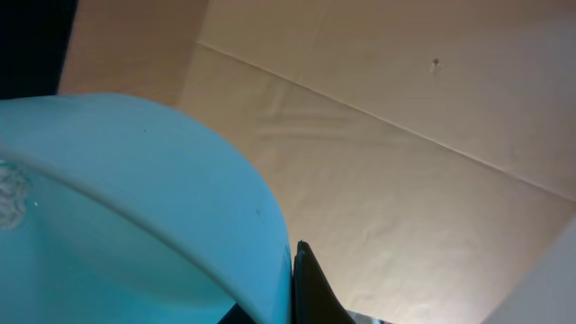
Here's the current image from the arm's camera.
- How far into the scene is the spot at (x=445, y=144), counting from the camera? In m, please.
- 0.503 m
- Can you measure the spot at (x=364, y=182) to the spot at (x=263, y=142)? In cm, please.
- 19.8 cm
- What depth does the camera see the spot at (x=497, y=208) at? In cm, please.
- 53.9 cm
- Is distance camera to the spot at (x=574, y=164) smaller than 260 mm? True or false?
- false
